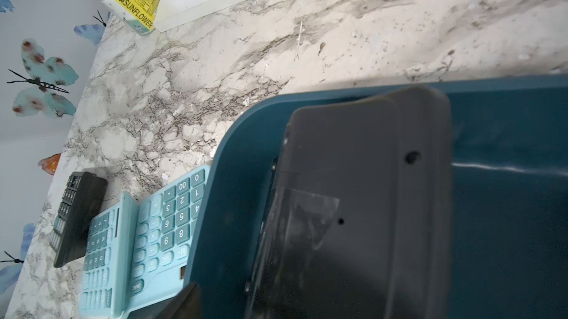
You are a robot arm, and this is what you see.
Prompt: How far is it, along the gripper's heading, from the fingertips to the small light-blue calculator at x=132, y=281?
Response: 92 millimeters

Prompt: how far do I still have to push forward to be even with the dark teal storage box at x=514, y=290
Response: 17 millimeters

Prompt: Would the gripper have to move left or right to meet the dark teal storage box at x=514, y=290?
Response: right

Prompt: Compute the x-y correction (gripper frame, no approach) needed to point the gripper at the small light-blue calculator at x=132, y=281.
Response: left: 157 millimeters; down: 108 millimeters

